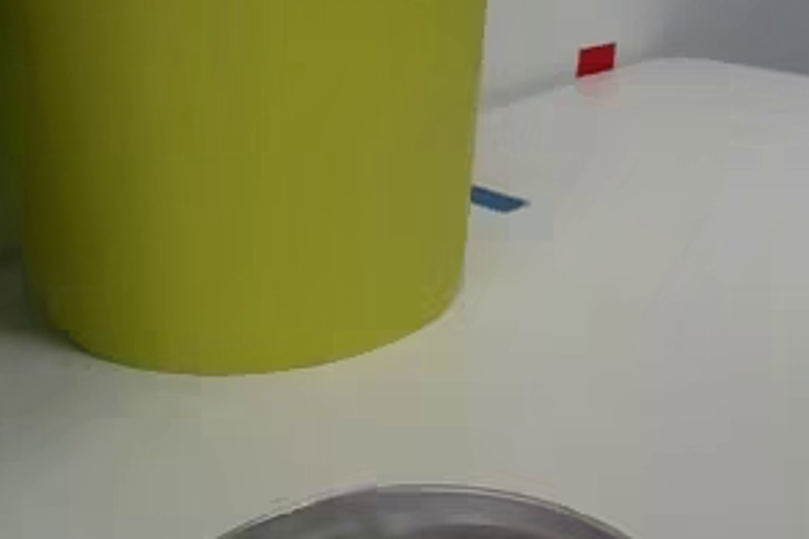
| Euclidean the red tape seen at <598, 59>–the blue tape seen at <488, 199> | 26.4 cm. |
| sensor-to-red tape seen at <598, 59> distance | 72.3 cm. |
